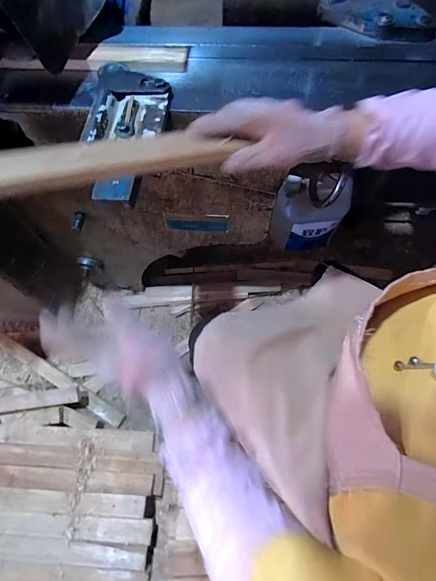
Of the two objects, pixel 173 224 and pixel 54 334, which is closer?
pixel 173 224

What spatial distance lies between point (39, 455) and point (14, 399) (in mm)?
346

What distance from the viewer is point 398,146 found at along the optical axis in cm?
38.6

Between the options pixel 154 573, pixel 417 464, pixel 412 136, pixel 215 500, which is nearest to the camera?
pixel 417 464

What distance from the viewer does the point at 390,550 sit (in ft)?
0.642

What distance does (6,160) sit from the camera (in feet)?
1.023

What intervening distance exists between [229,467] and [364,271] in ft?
3.533

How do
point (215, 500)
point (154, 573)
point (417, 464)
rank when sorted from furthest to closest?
point (154, 573) → point (215, 500) → point (417, 464)

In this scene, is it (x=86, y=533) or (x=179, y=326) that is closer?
(x=86, y=533)

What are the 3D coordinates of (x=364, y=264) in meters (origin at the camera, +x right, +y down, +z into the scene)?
(0.542, -0.111, 1.252)

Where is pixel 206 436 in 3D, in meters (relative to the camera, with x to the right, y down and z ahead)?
(-0.013, 0.144, 0.355)

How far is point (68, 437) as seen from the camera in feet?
2.661

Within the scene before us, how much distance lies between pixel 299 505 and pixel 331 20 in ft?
2.520

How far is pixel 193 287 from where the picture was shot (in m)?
1.197

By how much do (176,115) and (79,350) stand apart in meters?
0.894

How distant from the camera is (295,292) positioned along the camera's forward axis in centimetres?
122.5

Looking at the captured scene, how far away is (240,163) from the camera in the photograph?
40.4 centimetres

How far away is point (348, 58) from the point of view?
0.539 m

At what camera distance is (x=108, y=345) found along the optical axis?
3.810 ft

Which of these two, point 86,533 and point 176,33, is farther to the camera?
point 86,533

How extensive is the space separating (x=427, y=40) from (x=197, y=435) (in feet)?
2.257

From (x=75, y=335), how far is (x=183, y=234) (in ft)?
1.968

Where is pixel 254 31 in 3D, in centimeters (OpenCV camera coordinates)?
(6.2, -45.8, 53.9)
